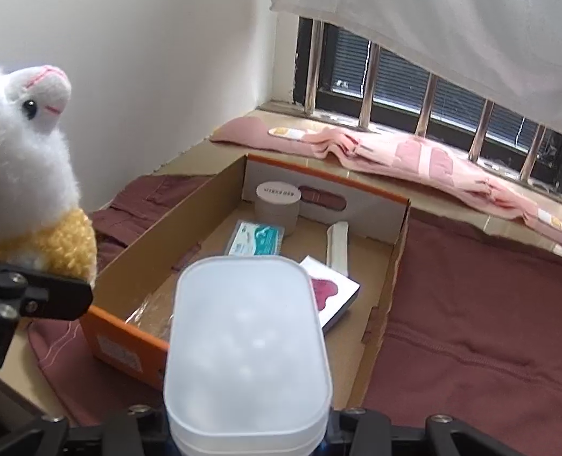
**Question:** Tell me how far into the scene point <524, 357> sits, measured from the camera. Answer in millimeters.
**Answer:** Depth: 371 millimetres.

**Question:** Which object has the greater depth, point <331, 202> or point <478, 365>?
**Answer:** It would be point <331, 202>.

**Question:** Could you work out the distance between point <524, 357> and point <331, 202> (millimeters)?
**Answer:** Roughly 305 millimetres in a straight line.

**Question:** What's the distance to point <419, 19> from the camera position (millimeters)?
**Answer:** Estimated at 679 millimetres.

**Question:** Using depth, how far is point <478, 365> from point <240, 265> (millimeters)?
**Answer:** They're about 346 millimetres apart.

